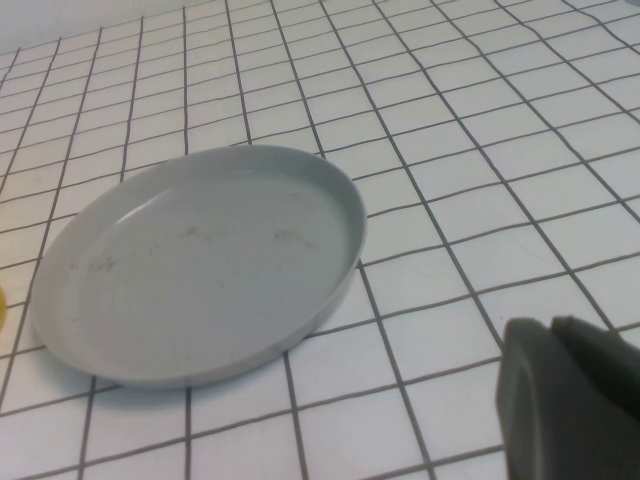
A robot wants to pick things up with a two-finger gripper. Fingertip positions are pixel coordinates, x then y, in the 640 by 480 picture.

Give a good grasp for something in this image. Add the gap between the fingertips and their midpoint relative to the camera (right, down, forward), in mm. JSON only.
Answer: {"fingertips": [[322, 277], [369, 294]], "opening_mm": 29, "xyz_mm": [14, 17, 319]}

